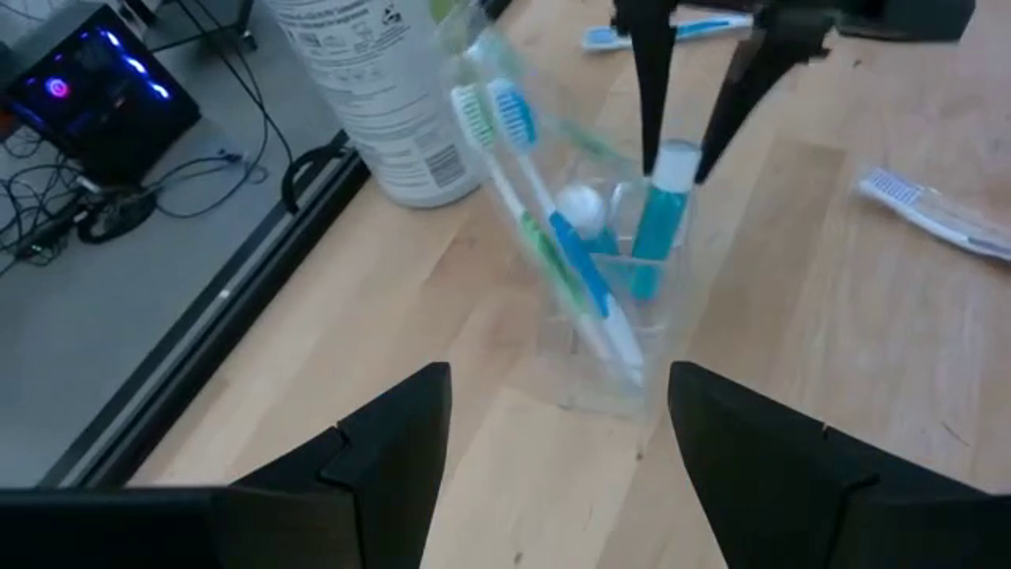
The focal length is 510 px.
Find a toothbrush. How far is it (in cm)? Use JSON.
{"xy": [514, 113], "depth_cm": 22.8}
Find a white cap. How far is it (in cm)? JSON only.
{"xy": [680, 157], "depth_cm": 24.8}
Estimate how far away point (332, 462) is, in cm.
6.4
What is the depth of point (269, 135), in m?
1.968
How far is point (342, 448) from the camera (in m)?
0.068
